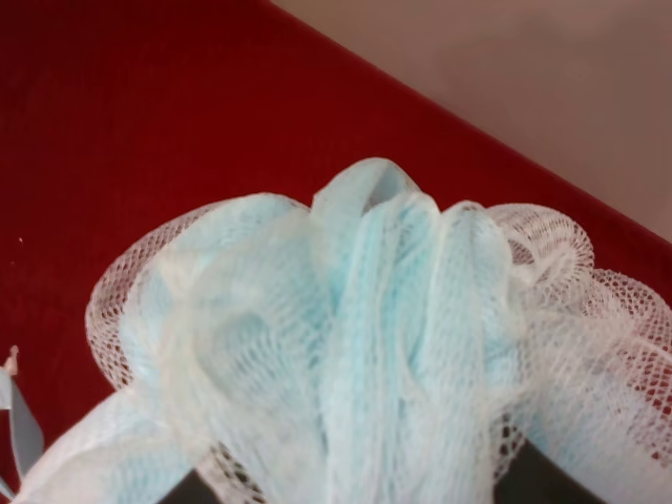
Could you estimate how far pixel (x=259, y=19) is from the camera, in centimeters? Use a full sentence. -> The depth of pixel (x=259, y=19) is 37.4 centimeters.
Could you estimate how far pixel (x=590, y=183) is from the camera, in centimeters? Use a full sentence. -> The depth of pixel (x=590, y=183) is 39.6 centimeters.
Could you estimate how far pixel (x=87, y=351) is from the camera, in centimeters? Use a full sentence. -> The depth of pixel (x=87, y=351) is 34.2 centimeters.
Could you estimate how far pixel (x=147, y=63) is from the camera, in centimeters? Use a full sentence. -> The depth of pixel (x=147, y=63) is 36.1 centimeters.
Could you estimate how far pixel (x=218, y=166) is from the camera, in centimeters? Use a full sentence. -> The depth of pixel (x=218, y=166) is 36.2 centimeters.
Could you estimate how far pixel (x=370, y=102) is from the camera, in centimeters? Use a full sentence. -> The depth of pixel (x=370, y=102) is 38.1 centimeters.
